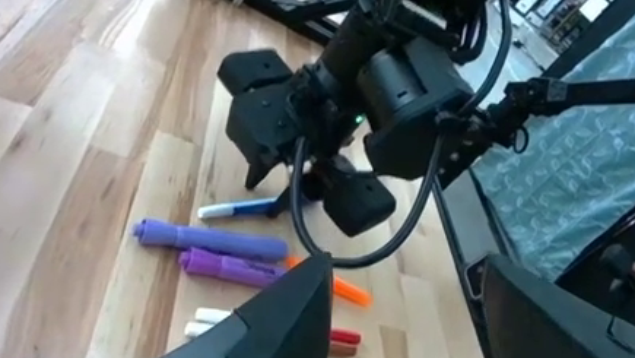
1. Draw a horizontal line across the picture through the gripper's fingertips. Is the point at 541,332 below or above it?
below
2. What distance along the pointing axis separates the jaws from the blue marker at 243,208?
approximately 28.8 cm
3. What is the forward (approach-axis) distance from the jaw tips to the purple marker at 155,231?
approximately 21.7 cm
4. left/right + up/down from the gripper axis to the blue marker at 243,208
12.5 cm left, 9.4 cm down
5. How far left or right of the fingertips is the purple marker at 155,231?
17.0 cm left
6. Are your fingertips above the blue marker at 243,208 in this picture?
no
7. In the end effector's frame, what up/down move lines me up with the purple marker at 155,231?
8.5 cm down
